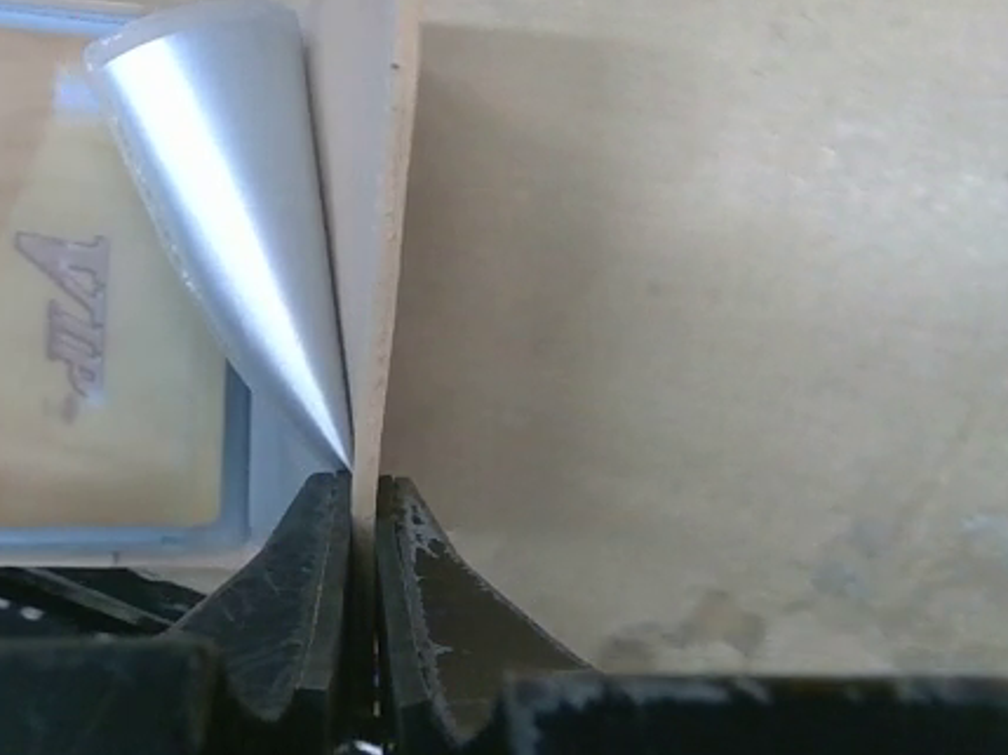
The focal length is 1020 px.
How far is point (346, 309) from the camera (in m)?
0.139
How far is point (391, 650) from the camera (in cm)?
8.4
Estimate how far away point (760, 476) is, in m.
0.171
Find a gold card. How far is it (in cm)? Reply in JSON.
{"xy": [59, 349], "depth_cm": 17.5}
